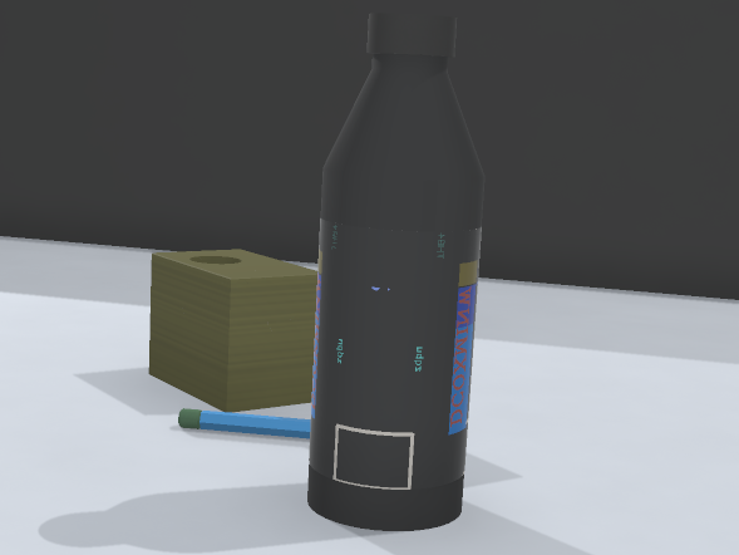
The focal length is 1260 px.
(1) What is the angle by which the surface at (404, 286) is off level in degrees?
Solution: 90 degrees
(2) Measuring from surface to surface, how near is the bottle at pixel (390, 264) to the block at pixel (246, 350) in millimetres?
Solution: 103mm
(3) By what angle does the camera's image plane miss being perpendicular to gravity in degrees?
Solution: 81 degrees
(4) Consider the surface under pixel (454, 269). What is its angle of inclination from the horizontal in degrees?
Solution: 90 degrees
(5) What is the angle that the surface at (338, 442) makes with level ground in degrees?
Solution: 90 degrees
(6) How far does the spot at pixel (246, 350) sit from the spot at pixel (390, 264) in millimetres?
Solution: 168mm
